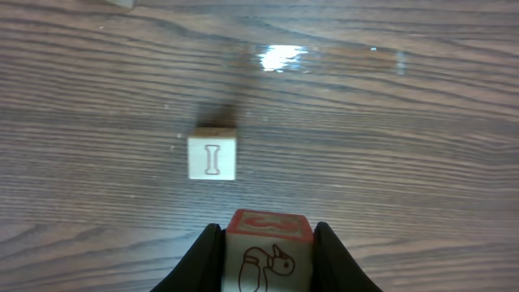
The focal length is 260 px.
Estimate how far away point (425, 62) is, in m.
0.192
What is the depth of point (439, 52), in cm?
19.0
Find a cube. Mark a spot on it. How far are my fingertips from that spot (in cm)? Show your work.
Where the fingertips would meet: pixel (257, 239), depth: about 9.5 cm
Cube: pixel (269, 238), depth: about 8.1 cm
Forward = object depth - fingertip depth = 8.1 - 9.5 = -1.4 cm
Right of the fingertips: about 0.4 cm
Down from the fingertips: about -0.5 cm
Total distance = sqrt(forward^2 + right^2 + down^2) = sqrt((-1.4)^2 + 0.4^2 + (-0.5)^2) = 1.5 cm
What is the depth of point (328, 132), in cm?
20.1
